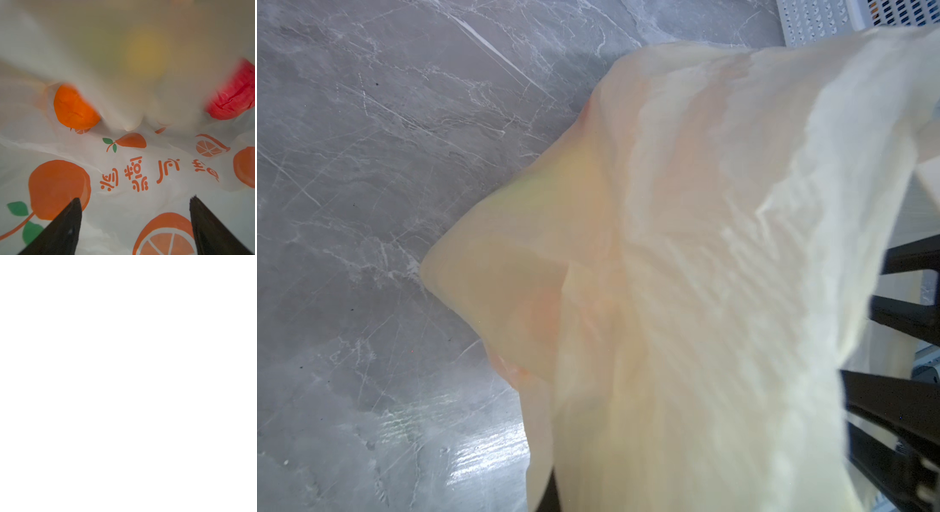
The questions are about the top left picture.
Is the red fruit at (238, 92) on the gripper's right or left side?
right
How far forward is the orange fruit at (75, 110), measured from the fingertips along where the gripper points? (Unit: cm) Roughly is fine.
13 cm
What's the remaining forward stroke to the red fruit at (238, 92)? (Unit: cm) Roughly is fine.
11 cm
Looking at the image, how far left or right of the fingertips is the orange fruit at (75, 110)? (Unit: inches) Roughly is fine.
3 in to the left
